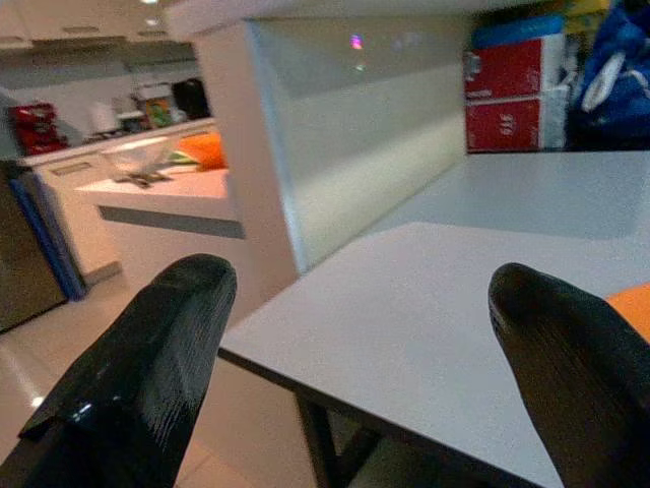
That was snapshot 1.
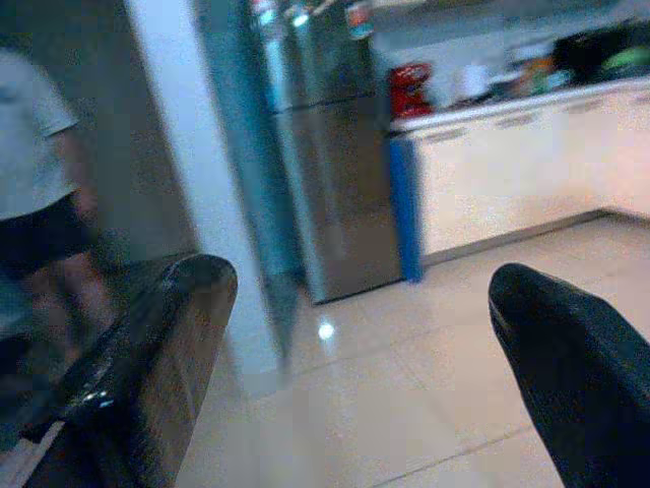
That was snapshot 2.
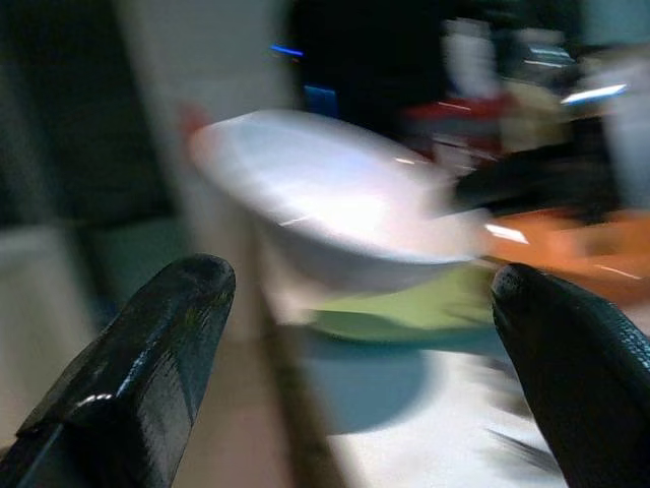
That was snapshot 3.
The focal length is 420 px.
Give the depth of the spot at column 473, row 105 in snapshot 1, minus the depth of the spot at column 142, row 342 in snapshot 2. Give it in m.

0.805

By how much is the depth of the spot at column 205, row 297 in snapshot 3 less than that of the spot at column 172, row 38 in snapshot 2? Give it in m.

0.910

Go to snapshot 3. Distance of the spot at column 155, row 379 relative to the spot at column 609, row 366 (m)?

0.070

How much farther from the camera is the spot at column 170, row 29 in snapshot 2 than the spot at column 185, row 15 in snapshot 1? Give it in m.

0.543

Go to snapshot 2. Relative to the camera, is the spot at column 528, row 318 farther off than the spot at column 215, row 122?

No

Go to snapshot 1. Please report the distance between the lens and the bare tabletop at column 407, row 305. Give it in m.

0.382

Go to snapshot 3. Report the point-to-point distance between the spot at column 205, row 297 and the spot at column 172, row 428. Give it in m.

0.023

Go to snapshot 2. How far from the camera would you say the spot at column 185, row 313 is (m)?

0.076

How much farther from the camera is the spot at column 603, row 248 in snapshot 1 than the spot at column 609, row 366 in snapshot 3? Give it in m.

0.342

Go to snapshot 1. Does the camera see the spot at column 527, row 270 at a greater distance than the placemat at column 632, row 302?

No

